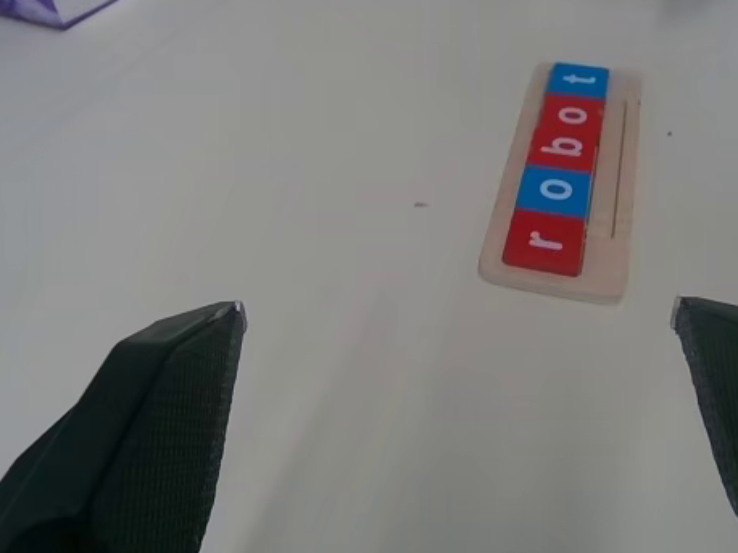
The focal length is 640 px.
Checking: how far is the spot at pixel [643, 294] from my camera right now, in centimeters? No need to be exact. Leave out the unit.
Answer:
27
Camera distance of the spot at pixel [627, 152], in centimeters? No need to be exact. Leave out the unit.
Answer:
32
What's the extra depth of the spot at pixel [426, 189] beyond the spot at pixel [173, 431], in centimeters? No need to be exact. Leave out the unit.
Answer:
25
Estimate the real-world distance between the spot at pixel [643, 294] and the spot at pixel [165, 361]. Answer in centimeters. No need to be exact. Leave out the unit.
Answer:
24
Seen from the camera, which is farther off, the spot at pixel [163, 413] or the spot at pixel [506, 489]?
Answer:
spot at pixel [506, 489]
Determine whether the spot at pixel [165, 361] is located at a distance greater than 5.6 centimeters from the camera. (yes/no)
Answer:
Yes.
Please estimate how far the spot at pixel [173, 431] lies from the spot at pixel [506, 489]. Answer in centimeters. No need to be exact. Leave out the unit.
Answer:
17
